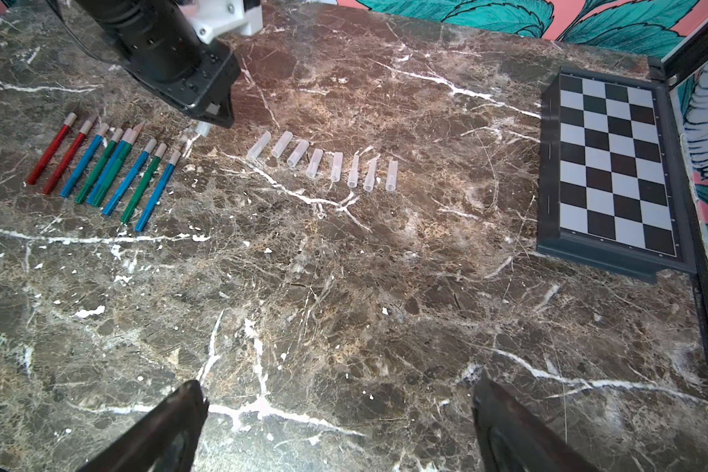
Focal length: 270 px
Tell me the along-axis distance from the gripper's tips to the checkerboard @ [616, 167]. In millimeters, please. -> The checkerboard @ [616, 167] is 251 mm ahead.
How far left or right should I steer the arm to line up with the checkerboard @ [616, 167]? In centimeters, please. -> That's 32.1 cm right.
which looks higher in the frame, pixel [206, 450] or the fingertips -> In the frame, the fingertips appear higher than pixel [206, 450].
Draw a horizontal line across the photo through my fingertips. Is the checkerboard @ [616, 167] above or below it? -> In the photo, the checkerboard @ [616, 167] is above the fingertips.
